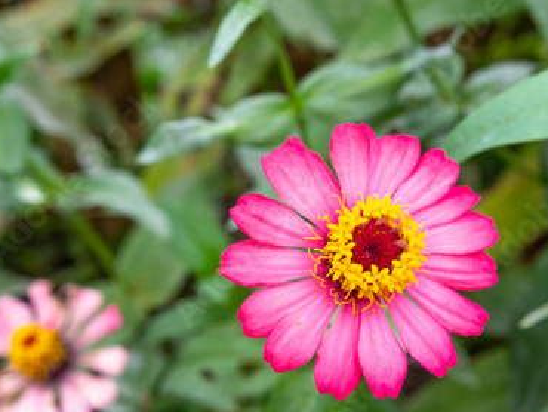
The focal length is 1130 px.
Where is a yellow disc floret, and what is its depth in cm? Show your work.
Location: (373, 251)
Opposite edges: (344, 301), (400, 205)
Span in the image = √((400 - 344)² + (301 - 205)²) = 111 px
Physical span ≈ 2.1 cm
Depth = focal length × physical span / span in the image = 1130 × 2.1 / 111 = 21.4 cm
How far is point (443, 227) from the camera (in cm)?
21.0
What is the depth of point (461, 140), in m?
0.223
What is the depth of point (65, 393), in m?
0.294
